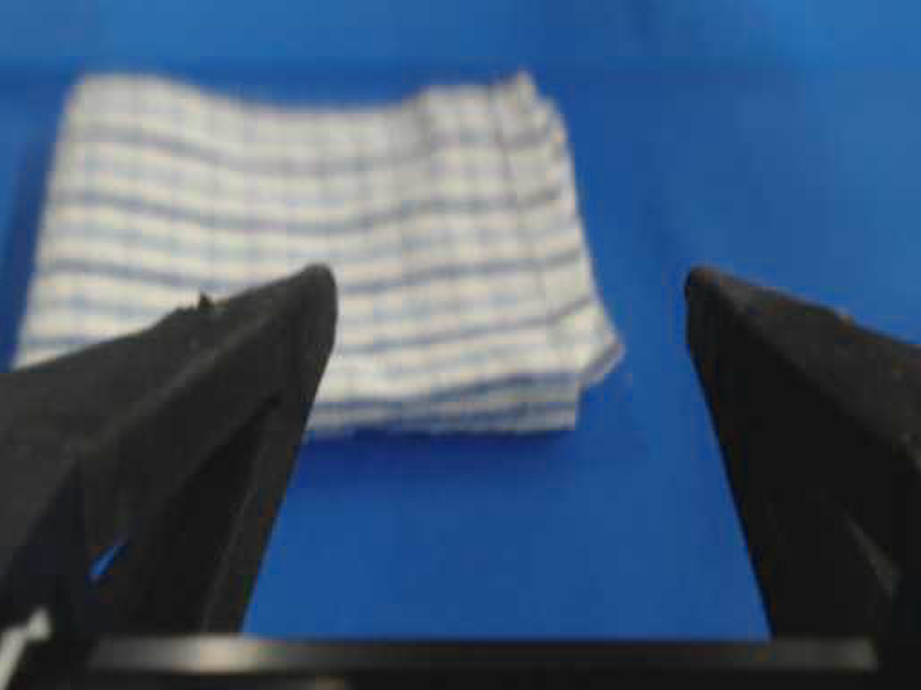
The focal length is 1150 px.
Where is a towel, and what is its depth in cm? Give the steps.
Position in the image: (435, 199)
Edges: (36, 254), (588, 254)
Apparent span = 588 − 36 = 552 px
Actual span ≈ 18.0 cm
Depth = focal length × actual span ÷ apparent span = 1150 × 18.0 ÷ 552 = 37.5 cm
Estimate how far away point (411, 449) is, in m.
0.352
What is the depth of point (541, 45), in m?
0.465
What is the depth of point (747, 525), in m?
0.137
